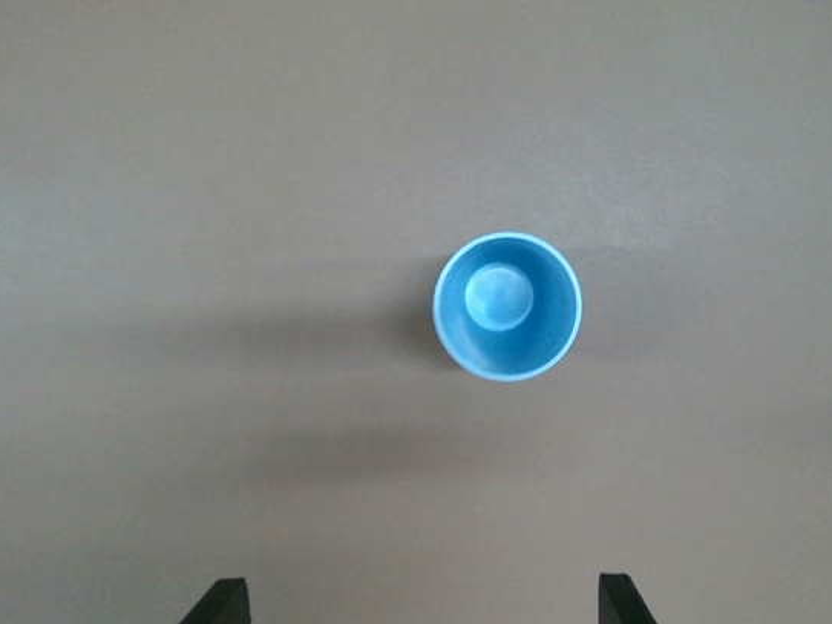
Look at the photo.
My fingers need to get to the cup at x=510, y=304. Left or right, up or down, forward or back, by how much each? If something is missing from the image, reply "missing".
You'd move 0.046 m right, 0.076 m up and 0.261 m forward.

